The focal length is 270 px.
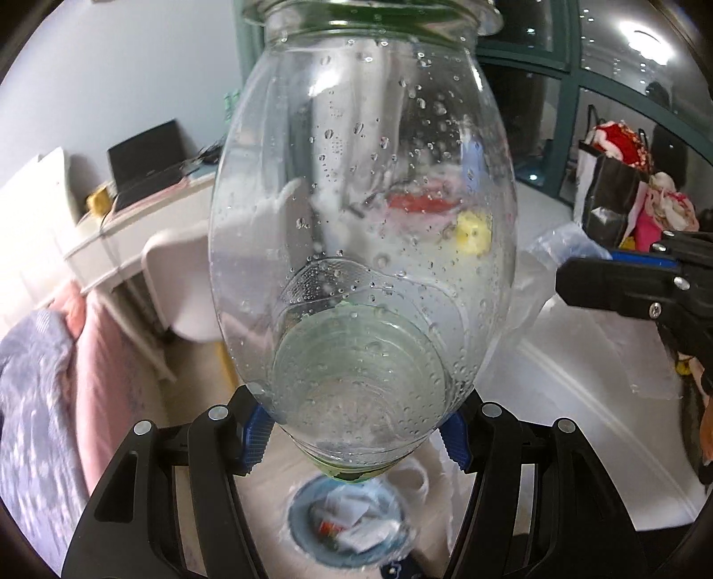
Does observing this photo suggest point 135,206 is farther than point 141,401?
No

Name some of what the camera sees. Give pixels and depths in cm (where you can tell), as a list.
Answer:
- clear plastic bottle [362, 222]
- lined trash bin [352, 522]: 49.1 cm

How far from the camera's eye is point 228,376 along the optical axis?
0.75 metres

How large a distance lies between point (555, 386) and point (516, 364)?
93 mm

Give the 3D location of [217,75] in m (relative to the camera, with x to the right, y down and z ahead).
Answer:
(-0.560, -0.874, 0.750)

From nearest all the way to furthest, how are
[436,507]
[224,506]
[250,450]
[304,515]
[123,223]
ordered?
[224,506] < [250,450] < [304,515] < [123,223] < [436,507]

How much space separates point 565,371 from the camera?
0.33 metres

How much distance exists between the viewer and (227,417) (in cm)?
7.2

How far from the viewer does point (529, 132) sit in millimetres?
811

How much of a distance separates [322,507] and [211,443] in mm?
679

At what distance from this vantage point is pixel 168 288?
428 mm

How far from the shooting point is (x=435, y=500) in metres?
0.64

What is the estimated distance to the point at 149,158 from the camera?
74.5 cm

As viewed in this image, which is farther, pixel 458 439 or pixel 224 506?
pixel 458 439

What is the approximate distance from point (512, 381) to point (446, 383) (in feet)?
1.70

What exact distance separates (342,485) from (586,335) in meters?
0.61

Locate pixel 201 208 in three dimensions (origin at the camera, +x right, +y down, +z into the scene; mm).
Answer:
(-450, -238, 692)

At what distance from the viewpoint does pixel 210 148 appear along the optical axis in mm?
910
